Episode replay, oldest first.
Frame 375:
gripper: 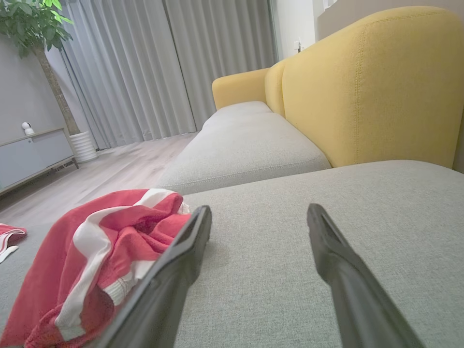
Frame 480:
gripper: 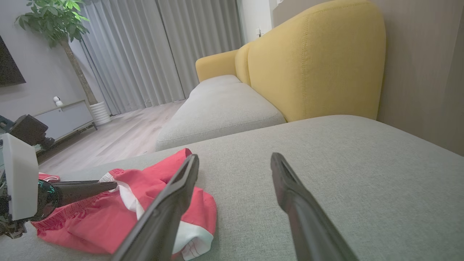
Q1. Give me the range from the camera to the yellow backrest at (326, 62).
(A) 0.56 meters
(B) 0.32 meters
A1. A

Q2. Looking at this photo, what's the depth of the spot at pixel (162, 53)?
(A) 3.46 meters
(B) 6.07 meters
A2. A

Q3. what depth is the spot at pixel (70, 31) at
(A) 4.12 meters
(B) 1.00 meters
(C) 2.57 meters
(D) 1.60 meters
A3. C

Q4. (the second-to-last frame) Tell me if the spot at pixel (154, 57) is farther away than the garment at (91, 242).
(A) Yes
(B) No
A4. A

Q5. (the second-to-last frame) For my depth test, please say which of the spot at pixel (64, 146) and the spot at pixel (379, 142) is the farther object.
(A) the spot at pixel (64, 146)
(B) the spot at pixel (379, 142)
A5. A

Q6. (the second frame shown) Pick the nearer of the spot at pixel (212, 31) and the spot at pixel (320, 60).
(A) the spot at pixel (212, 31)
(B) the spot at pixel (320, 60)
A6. B

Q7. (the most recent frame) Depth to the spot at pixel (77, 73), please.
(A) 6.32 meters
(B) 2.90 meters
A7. B

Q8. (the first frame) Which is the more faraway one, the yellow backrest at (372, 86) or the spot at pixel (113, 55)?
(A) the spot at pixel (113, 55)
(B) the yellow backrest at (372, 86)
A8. A

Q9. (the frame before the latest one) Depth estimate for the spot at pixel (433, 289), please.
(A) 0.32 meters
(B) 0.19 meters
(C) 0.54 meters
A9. B

